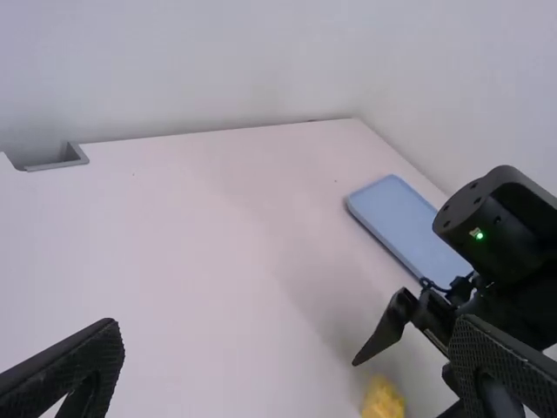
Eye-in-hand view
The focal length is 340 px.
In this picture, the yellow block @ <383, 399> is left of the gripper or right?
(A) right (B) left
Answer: A
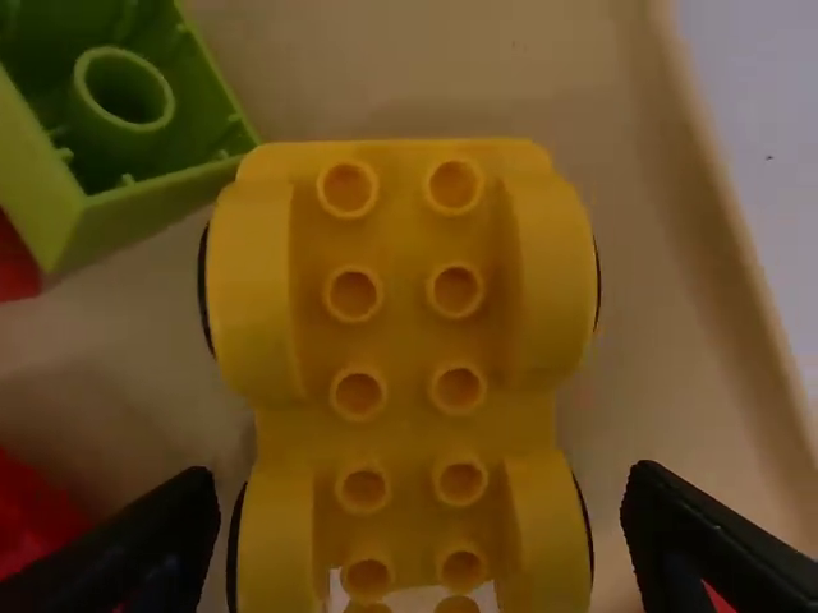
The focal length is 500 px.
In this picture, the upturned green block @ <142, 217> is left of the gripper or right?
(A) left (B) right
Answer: A
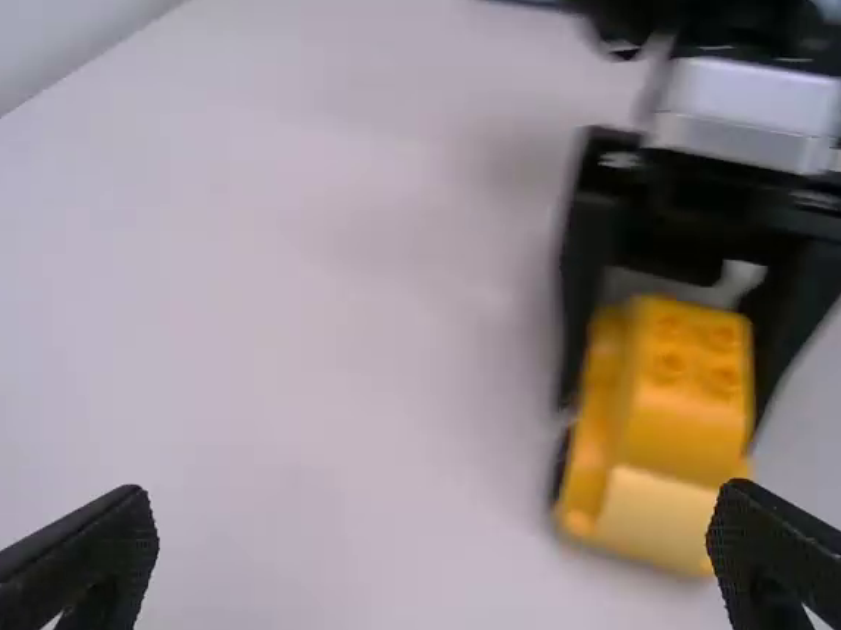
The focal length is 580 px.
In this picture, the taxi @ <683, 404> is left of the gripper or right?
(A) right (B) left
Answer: A
